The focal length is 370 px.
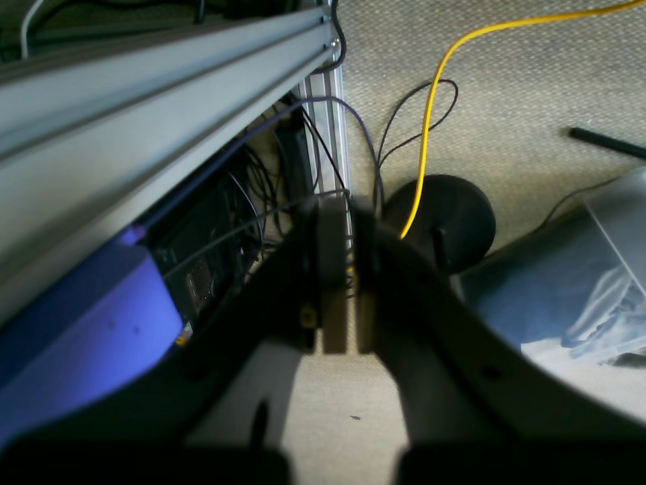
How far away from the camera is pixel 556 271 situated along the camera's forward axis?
23.48 inches

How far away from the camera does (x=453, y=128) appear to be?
1.944 ft

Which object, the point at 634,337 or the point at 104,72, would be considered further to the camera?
the point at 634,337

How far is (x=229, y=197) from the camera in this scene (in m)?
0.64

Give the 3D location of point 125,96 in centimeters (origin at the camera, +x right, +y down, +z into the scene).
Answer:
(-8.1, -6.0, 15.7)

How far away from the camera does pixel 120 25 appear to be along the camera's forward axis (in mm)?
585

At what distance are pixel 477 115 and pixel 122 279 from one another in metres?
0.58

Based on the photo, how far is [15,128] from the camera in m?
0.11

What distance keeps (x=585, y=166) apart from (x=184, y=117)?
64.6 centimetres

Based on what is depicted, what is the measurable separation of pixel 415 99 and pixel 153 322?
547 millimetres

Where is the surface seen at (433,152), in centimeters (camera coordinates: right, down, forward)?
(18.9, -15.4, 62.1)

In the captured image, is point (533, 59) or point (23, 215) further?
point (533, 59)

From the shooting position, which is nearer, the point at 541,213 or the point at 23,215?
the point at 23,215

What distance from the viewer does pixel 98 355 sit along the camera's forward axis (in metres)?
0.12

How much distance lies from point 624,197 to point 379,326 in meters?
0.66

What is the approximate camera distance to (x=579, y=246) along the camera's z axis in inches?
22.82

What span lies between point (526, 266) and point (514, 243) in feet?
0.19

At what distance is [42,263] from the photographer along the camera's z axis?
4.78 inches

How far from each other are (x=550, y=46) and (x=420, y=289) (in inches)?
23.57

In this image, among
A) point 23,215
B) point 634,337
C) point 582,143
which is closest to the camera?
point 23,215

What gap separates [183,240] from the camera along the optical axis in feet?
1.71

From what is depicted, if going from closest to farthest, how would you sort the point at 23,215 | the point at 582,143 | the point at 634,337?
the point at 23,215, the point at 634,337, the point at 582,143

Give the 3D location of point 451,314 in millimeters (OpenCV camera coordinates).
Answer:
(25, 14, 70)
